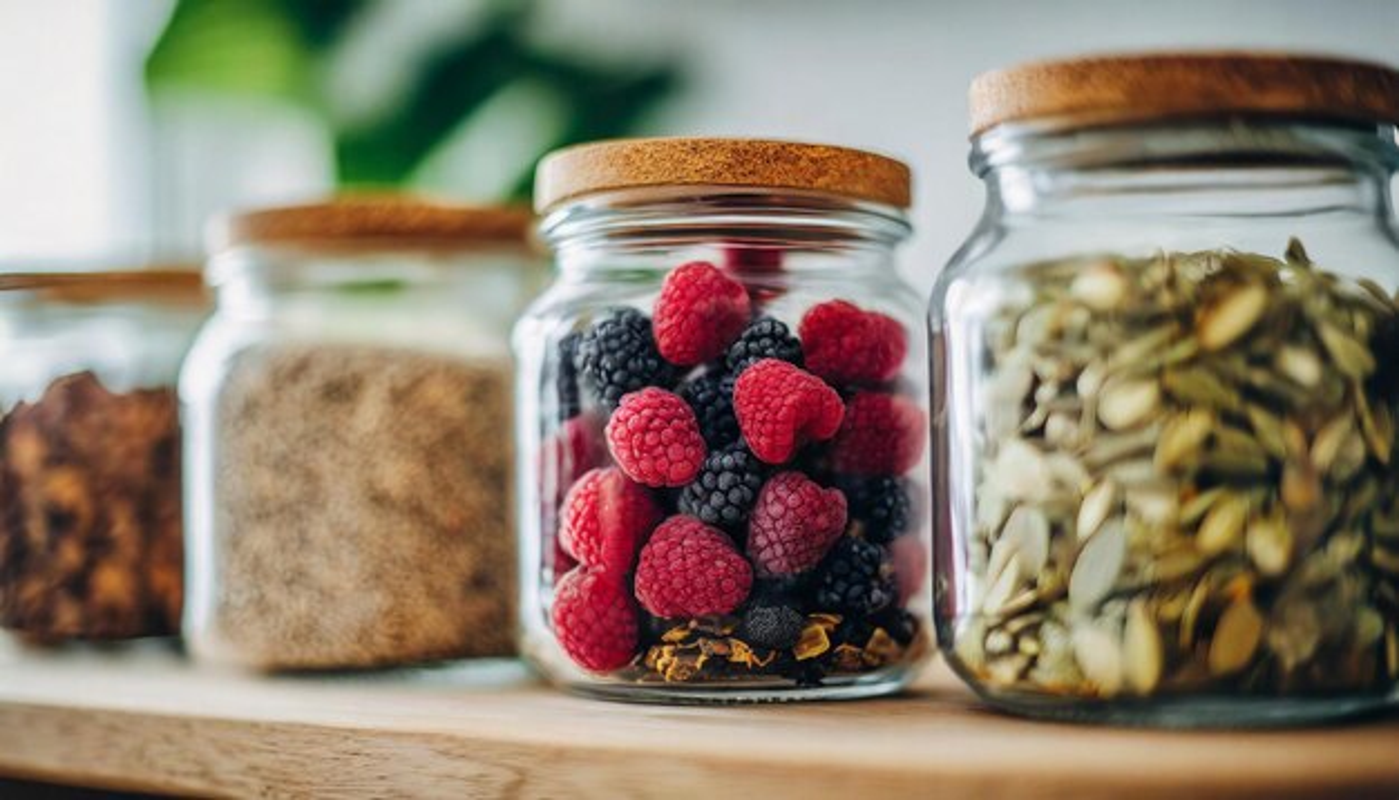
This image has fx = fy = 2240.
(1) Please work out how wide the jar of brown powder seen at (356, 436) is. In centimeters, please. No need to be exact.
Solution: 7 centimeters
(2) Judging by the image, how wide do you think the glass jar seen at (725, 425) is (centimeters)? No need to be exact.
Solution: 8 centimeters
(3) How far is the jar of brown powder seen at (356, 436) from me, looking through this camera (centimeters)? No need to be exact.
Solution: 51 centimeters
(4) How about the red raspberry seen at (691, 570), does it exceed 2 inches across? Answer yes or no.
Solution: No
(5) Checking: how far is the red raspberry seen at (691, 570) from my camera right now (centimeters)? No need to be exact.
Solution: 43 centimeters
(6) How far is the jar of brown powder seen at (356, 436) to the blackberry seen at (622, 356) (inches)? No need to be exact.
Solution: 4 inches
